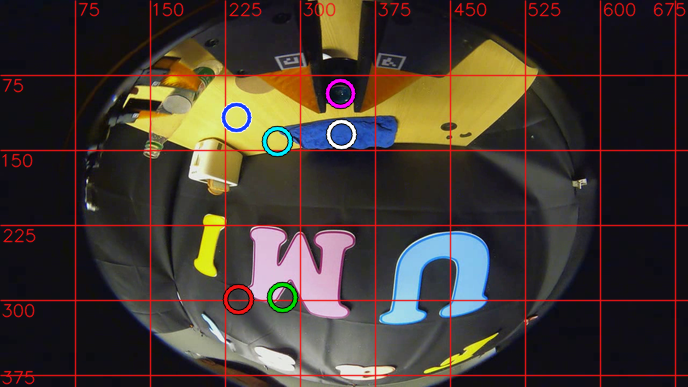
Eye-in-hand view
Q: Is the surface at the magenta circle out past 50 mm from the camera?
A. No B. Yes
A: B
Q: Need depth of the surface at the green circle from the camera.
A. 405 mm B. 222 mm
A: A
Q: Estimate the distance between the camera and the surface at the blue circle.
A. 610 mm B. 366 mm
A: B
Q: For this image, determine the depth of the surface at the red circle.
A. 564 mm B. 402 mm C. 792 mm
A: B
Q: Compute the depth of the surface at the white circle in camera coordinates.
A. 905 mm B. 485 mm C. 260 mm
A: B
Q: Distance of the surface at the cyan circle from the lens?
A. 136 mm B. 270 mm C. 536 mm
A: C
